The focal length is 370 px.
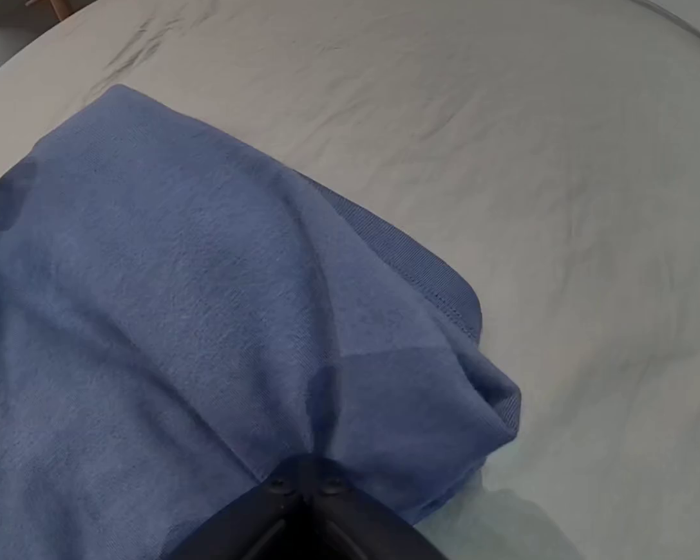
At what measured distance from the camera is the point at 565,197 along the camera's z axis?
0.173 m

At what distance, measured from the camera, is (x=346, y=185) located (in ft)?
0.584

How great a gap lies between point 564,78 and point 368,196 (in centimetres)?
23.1

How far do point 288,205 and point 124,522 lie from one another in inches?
5.71

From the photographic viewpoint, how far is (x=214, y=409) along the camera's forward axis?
0.383ft

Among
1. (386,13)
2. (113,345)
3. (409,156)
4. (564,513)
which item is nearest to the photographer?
(564,513)

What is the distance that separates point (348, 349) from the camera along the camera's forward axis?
0.396 ft

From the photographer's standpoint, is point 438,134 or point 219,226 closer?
point 219,226

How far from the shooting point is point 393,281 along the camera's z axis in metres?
0.131

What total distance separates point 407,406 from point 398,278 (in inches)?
1.84

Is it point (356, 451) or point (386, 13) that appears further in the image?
point (386, 13)

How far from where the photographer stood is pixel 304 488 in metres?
0.083

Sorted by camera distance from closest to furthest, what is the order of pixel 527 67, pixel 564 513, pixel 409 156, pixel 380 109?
pixel 564 513, pixel 409 156, pixel 380 109, pixel 527 67

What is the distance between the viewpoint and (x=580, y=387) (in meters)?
0.123

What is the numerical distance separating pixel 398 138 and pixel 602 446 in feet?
0.591

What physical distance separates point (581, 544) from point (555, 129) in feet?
0.752

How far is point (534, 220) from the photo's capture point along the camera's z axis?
0.540 ft

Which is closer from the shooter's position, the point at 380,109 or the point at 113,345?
the point at 113,345

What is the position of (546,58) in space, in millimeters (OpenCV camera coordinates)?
(183, -204, 268)

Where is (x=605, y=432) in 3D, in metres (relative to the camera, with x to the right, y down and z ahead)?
(0.102, 0.056, 0.113)

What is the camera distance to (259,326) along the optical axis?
129mm

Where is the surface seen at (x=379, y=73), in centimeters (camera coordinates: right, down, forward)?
(2.4, -15.0, 24.0)

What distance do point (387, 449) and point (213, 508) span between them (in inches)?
2.50
